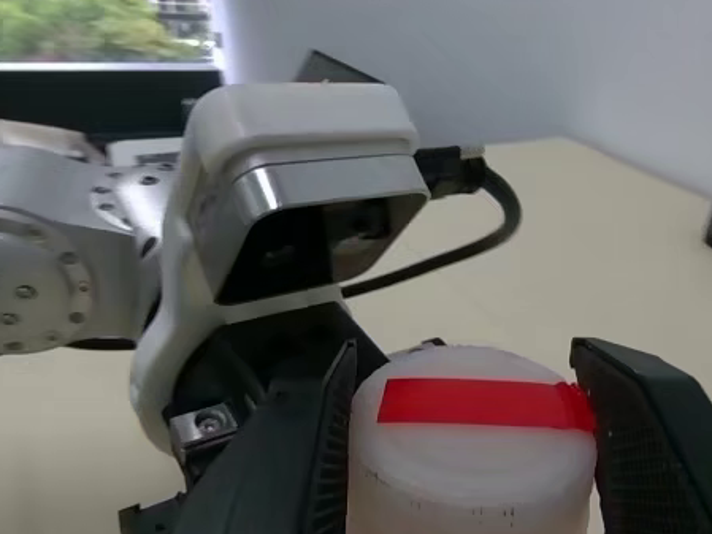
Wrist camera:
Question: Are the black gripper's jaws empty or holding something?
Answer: holding something

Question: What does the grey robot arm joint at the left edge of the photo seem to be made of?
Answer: metal

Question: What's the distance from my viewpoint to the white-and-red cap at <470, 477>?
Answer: 8.5 cm.

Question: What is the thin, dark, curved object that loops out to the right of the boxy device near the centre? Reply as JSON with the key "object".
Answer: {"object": "cable"}

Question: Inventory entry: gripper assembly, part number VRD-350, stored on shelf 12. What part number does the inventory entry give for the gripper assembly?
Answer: VRD-350

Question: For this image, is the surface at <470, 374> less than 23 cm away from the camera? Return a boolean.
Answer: True

